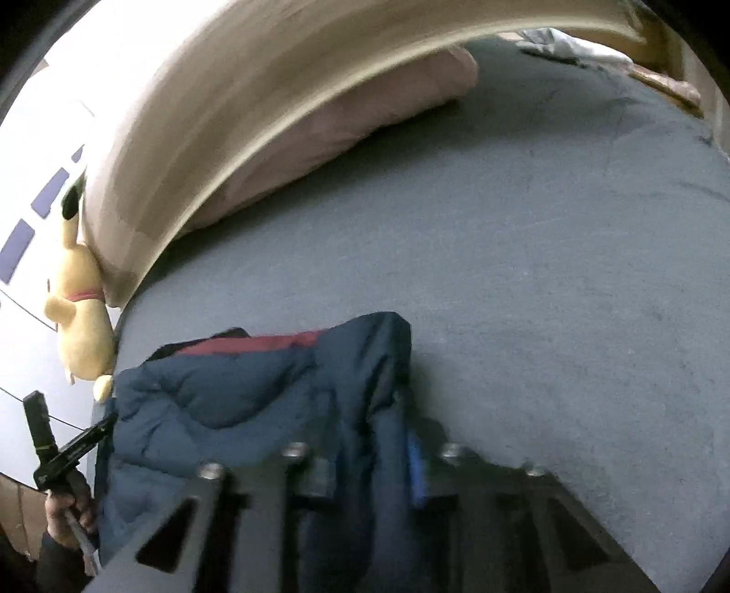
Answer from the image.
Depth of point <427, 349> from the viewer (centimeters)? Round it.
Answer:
19 cm
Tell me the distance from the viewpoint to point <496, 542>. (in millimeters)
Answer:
43 mm
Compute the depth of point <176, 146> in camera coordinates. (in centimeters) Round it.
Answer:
23 cm
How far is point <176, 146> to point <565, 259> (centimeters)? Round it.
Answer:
42 cm
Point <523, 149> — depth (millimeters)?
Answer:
244 mm
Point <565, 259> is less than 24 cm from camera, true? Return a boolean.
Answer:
true
